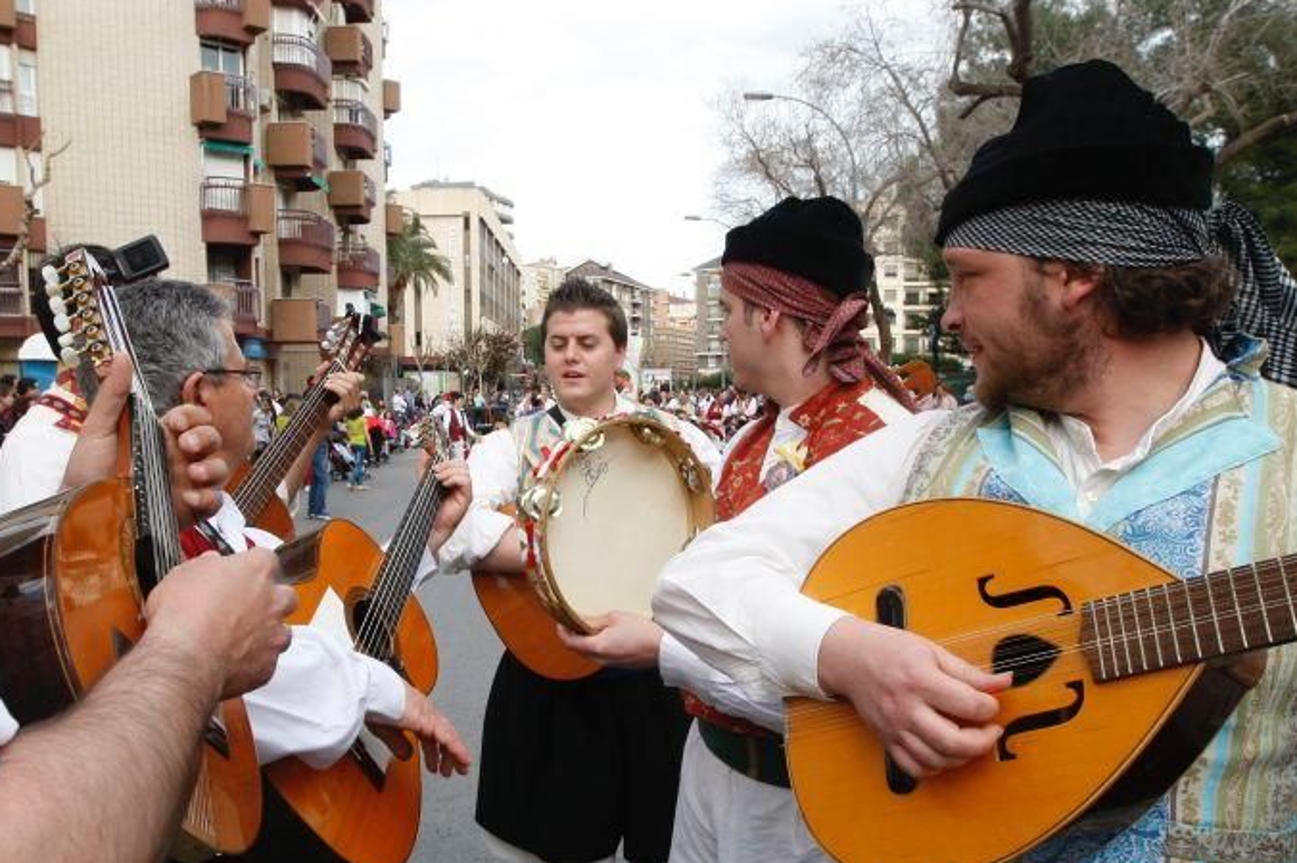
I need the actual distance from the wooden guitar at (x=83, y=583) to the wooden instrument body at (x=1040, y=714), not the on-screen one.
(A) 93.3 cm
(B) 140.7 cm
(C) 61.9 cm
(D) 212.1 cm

A

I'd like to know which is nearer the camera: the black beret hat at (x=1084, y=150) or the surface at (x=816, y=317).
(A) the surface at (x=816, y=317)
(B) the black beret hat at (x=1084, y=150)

B

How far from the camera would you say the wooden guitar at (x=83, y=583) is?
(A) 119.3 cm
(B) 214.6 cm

A

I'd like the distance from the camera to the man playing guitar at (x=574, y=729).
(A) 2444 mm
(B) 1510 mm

A

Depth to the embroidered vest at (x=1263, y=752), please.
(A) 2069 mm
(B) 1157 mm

B

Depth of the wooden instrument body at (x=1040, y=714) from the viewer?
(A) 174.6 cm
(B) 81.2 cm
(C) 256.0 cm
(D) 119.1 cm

D

